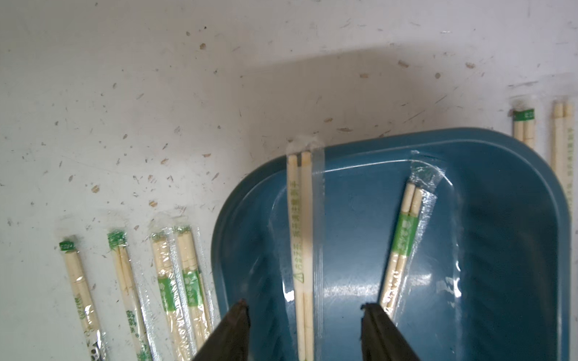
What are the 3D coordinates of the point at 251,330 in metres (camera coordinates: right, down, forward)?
(-0.021, 0.081, 0.145)

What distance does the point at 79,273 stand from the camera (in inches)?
8.13

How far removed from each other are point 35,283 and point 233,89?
223 millimetres

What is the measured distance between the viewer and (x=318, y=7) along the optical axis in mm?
153

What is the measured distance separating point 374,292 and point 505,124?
141mm

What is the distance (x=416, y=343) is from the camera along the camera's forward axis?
0.594 feet

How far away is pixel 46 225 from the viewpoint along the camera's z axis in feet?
0.68

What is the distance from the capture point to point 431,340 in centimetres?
17.9

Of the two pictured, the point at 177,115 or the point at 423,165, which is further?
the point at 177,115

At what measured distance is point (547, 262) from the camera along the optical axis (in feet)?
0.35

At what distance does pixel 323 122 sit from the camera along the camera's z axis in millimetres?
165

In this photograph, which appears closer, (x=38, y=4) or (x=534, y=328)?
(x=534, y=328)

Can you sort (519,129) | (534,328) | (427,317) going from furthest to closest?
(427,317)
(519,129)
(534,328)

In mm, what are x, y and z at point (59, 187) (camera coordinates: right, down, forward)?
(-174, 4, 199)

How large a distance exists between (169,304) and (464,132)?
22.7 centimetres

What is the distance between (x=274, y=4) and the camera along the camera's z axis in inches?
6.17

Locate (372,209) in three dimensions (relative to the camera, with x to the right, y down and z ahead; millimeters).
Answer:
(60, 19, 168)

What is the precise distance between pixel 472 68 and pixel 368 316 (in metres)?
0.16

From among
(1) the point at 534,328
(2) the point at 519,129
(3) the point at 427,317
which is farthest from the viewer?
(3) the point at 427,317

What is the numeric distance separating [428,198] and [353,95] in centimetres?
8.3

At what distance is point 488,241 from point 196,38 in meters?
0.23

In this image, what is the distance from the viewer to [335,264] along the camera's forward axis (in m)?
0.18

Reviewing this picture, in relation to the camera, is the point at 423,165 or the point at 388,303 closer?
the point at 423,165
